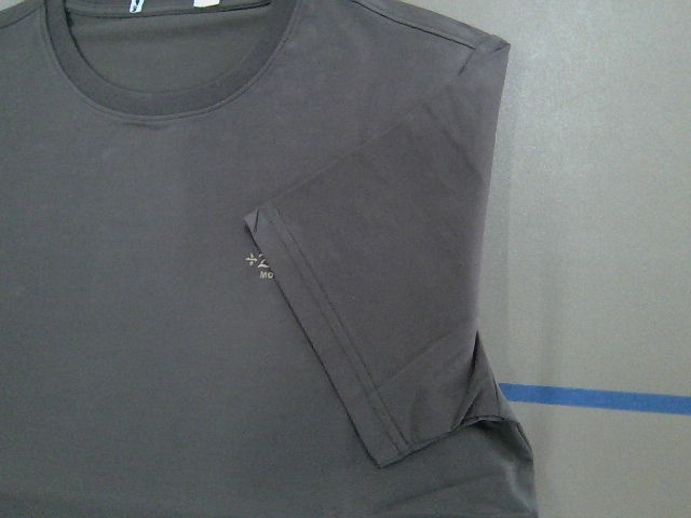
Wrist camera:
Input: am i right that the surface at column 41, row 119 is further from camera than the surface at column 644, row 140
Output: Yes
